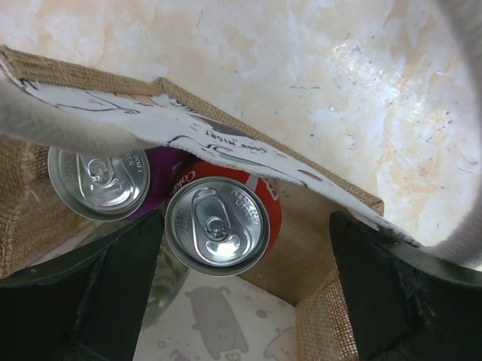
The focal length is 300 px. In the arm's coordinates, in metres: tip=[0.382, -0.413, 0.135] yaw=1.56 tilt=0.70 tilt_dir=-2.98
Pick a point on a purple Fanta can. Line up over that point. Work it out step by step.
Purple Fanta can: at (166, 161)
Spot straight below the gripper: (246, 218)
Error right in the image ≈ -0.043 m
Error up in the image ≈ 0.028 m
Image right, in the arm's axes = (cos(yaw), sin(yaw)) = (cos(1.56), sin(1.56)) = (0.011, 1.000)
Image up, in the arm's axes = (-sin(yaw), cos(yaw)) = (-1.000, 0.011)
Move = error right × image right + error up × image up = -0.043 × (0.011, 1.000) + 0.028 × (-1.000, 0.011) = (-0.028, -0.043) m
Target = tip + move = (0.382, -0.413) + (-0.028, -0.043) = (0.354, -0.456) m
Distance to move = √((-0.028)² + (-0.043)²) = 0.051 m
Lined up before moving (within 0.02 m)? 0.051 ≥ 0.02, so no
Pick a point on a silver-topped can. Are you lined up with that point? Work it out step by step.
Silver-topped can: at (216, 217)
Spot straight below the gripper: (246, 218)
Error right in the image ≈ -0.015 m
Error up in the image ≈ 0.002 m
Image right, in the arm's axes = (cos(yaw), sin(yaw)) = (cos(1.56), sin(1.56)) = (0.011, 1.000)
Image up, in the arm's axes = (-sin(yaw), cos(yaw)) = (-1.000, 0.011)
Move = error right × image right + error up × image up = -0.015 × (0.011, 1.000) + 0.002 × (-1.000, 0.011) = (-0.002, -0.015) m
Target = tip + move = (0.382, -0.413) + (-0.002, -0.015) = (0.380, -0.428) m
Distance to move = √((-0.002)² + (-0.015)²) = 0.015 m
Lined up (within 0.02 m)? 0.015 < 0.02, so yes
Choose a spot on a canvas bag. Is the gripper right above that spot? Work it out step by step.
Canvas bag: at (298, 272)
Spot straight below the gripper: (246, 218)
Error right in the image ≈ 0.030 m
Error up in the image ≈ -0.088 m
Image right, in the arm's axes = (cos(yaw), sin(yaw)) = (cos(1.56), sin(1.56)) = (0.011, 1.000)
Image up, in the arm's axes = (-sin(yaw), cos(yaw)) = (-1.000, 0.011)
Move = error right × image right + error up × image up = 0.030 × (0.011, 1.000) + (-0.088) × (-1.000, 0.011) = (0.088, 0.029) m
Target = tip + move = (0.382, -0.413) + (0.088, 0.029) = (0.470, -0.384) m
Distance to move = √(0.088² + 0.029²) = 0.093 m
Lined up (within 0.02 m)? 0.093 ≥ 0.02, so no
